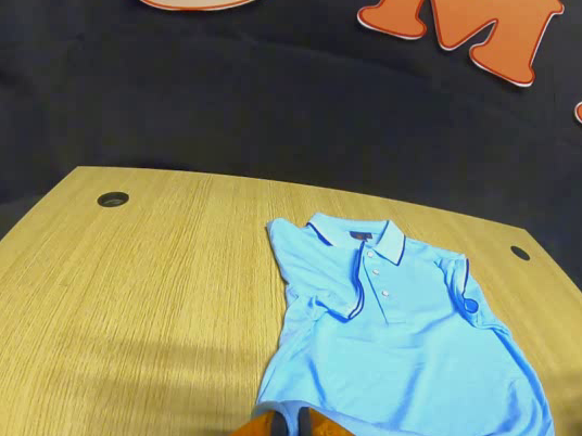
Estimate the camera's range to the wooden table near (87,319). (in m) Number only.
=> 0.331
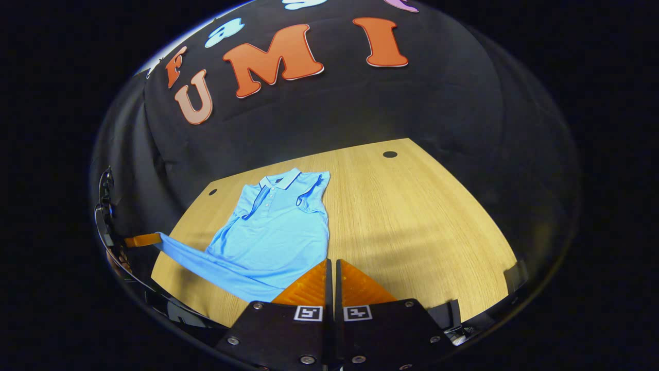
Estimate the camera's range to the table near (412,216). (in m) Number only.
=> 0.310
